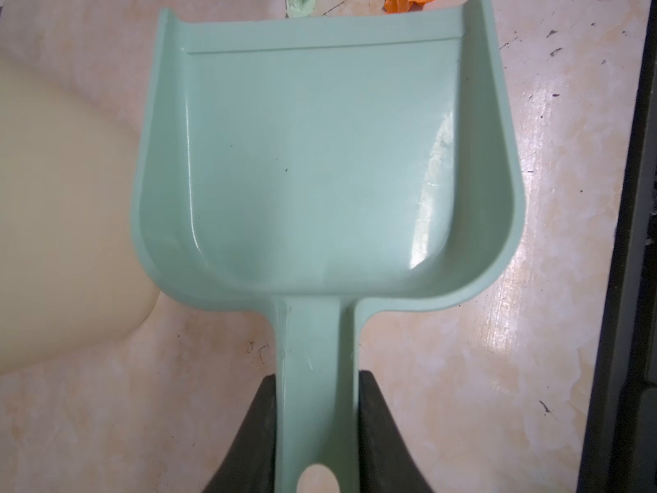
1. What's the z-distance of the spot at (40, 275) from the camera?
15.6 cm.
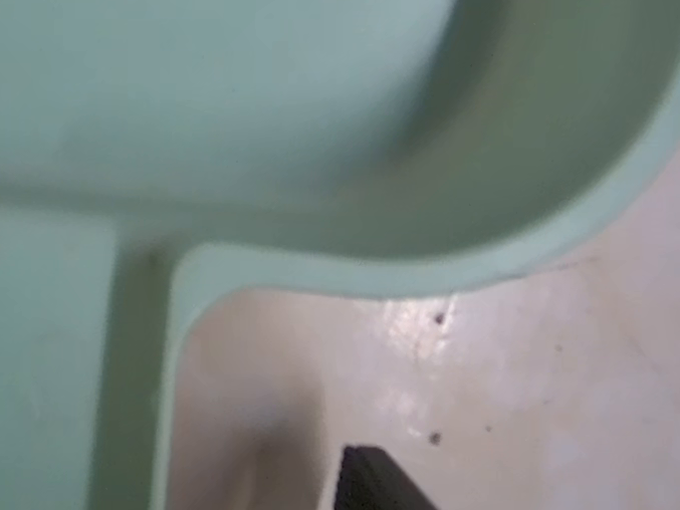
2. What's the z-distance of the spot at (575, 296) from the camera?
12.3 cm.
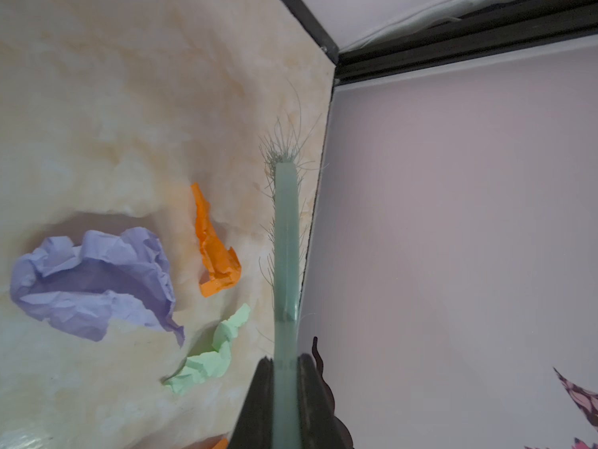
3. What's the z-distance of the spot at (463, 281) from the camera?
30.5 cm.
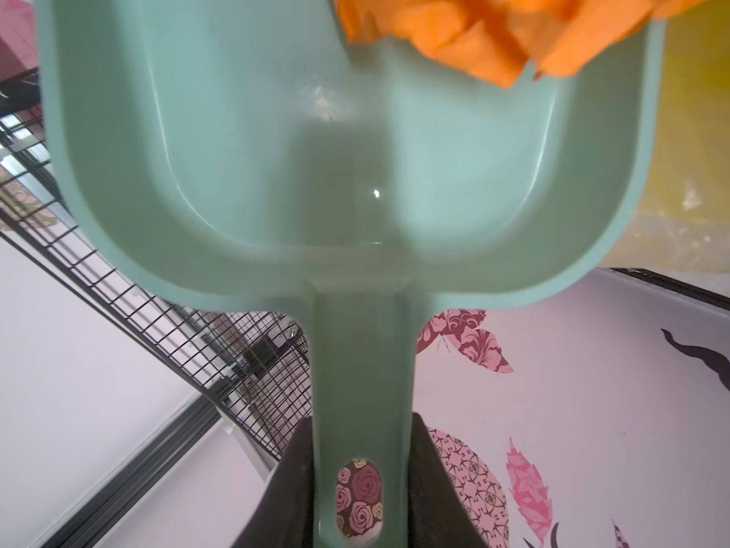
4. What's the z-distance of the spot at (682, 284) from the camera?
39.0 cm.
